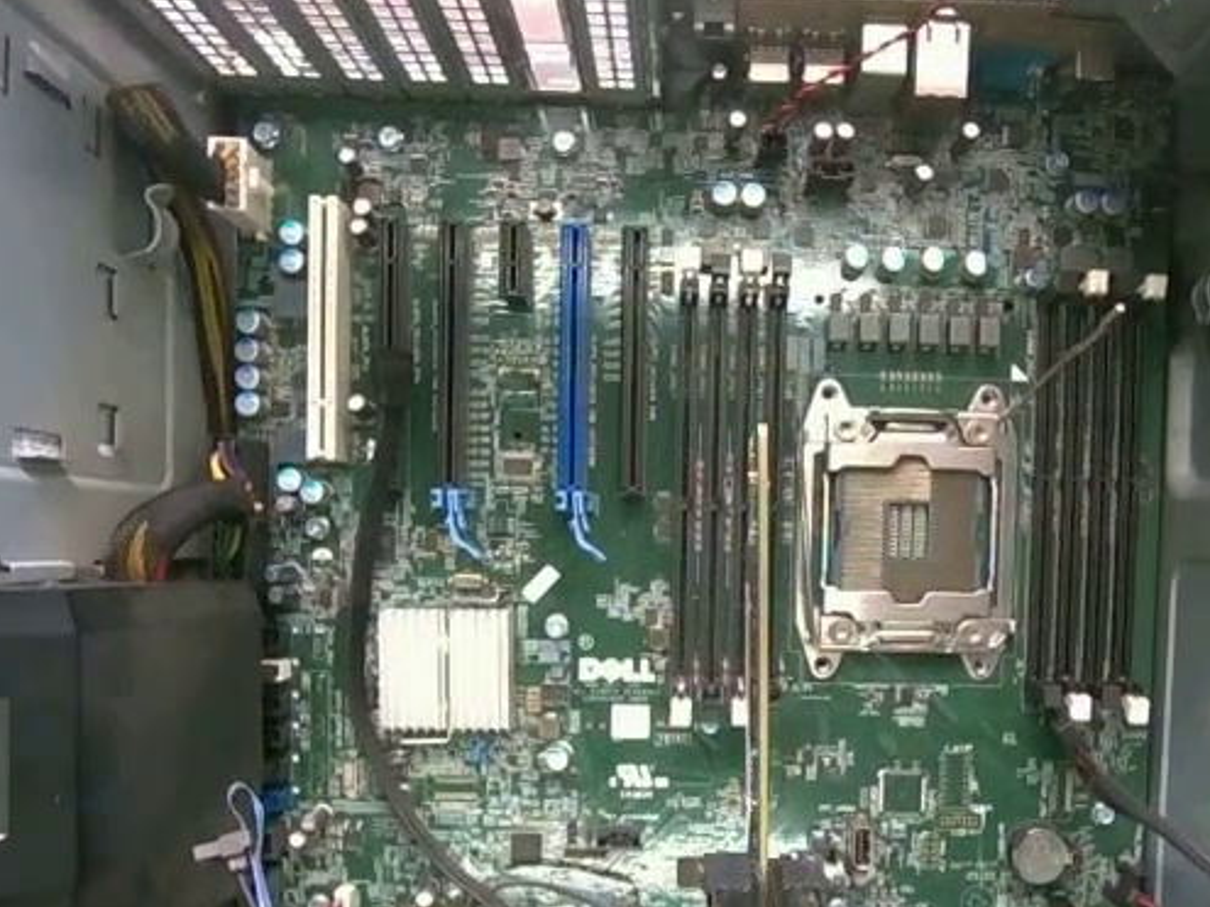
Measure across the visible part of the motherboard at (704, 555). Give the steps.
Physical size ≈ 26.2 cm
Edge pixels: (704, 103), (704, 854)
Size in the image = 854 − 103 = 751 px
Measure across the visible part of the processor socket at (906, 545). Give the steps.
Physical size ≈ 8.4 cm
Edge pixels: (904, 650), (909, 408)
Size in the image = √((909 − 904)² + (650 − 408)²) = 242 px
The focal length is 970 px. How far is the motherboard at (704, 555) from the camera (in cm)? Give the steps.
Depth = focal length × physical size ÷ size in the image = 970 × 26.2 ÷ 751 = 33.8 cm
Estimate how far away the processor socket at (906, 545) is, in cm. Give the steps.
Depth = focal length × physical size ÷ size in the image = 970 × 8.4 ÷ 242 = 33.7 cm
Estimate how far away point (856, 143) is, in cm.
33.3
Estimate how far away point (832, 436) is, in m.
0.333
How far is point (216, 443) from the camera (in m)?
0.303
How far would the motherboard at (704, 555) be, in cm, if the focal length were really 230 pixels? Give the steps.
Depth = focal length × physical size ÷ size in the image = 230 × 26.2 ÷ 751 = 8.0 cm
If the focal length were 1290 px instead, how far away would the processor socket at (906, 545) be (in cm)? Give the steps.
Depth = focal length × physical size ÷ size in the image = 1290 × 8.4 ÷ 242 = 44.8 cm
